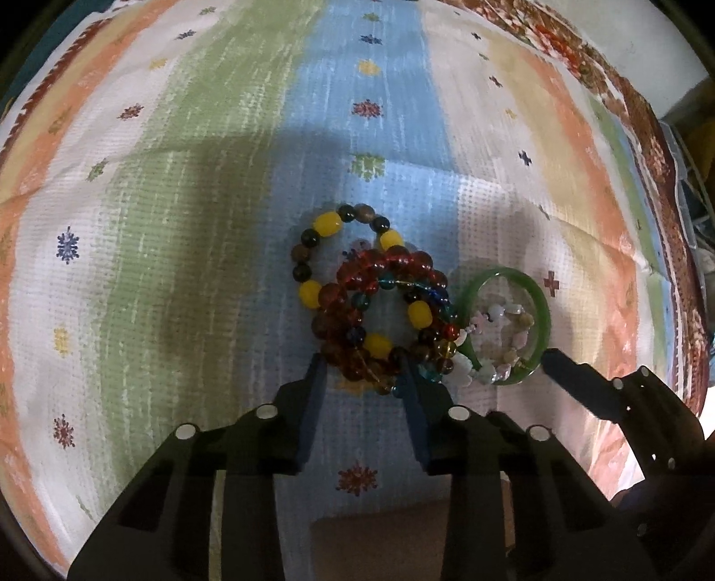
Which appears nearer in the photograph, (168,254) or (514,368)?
(168,254)

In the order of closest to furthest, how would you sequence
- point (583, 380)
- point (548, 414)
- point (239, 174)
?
point (583, 380)
point (239, 174)
point (548, 414)

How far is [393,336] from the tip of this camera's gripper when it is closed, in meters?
0.022

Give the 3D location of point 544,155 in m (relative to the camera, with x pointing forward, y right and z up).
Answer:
(0.196, 0.175, 0.134)

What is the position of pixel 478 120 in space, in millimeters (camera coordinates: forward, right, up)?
(179, 96, 144)

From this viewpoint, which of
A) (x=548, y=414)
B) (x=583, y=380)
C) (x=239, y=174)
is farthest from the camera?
(x=548, y=414)

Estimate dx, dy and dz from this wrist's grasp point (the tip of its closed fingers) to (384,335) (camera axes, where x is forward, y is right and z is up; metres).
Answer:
(0.004, 0.011, 0.015)

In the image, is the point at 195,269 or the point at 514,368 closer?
the point at 195,269

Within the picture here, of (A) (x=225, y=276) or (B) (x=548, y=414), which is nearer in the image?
(A) (x=225, y=276)

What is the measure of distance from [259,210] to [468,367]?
137mm

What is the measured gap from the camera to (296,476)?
0.373ft

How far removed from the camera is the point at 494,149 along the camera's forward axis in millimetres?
176

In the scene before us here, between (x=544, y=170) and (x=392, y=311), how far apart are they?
7.85 inches

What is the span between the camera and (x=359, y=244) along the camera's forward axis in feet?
0.460

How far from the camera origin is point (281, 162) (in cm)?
13.6

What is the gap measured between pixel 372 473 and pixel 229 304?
11.4 cm

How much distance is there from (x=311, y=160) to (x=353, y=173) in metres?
0.025

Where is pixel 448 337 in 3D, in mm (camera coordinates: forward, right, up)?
(131, 43, -21)

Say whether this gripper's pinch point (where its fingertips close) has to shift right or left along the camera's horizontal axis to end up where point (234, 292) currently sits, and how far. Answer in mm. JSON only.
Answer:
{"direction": "left", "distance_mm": 61}

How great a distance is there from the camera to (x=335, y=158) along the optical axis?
0.144 metres

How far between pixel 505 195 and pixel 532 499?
18.3 cm

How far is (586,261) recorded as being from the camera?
18.4 cm

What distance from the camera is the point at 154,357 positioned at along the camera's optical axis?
10.4 cm

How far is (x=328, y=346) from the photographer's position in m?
0.123

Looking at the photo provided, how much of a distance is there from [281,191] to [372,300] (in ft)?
0.245

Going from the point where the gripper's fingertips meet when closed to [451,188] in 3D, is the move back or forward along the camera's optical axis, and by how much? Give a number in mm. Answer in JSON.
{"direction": "forward", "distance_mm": 26}

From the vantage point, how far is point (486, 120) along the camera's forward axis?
0.598 feet
